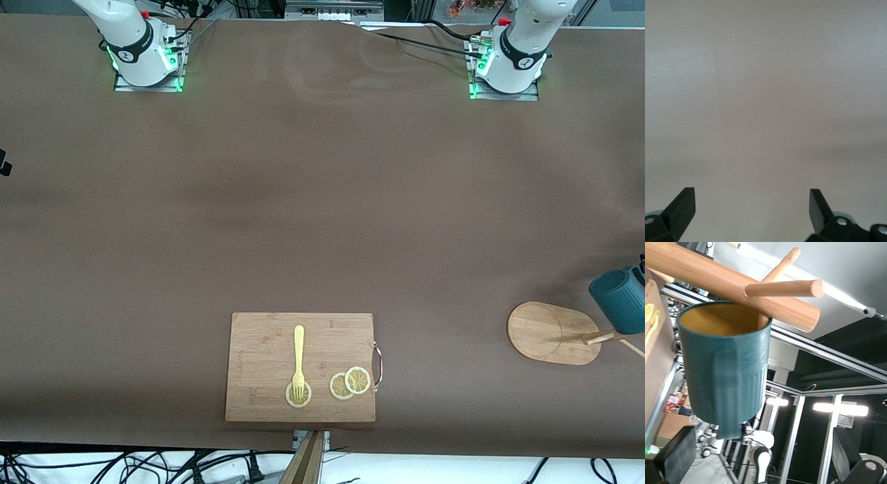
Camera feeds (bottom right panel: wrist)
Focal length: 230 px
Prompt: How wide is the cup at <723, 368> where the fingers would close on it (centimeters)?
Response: Approx. 6.8cm

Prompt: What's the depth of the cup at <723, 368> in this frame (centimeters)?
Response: Approx. 17.1cm

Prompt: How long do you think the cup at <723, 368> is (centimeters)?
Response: Approx. 11.8cm

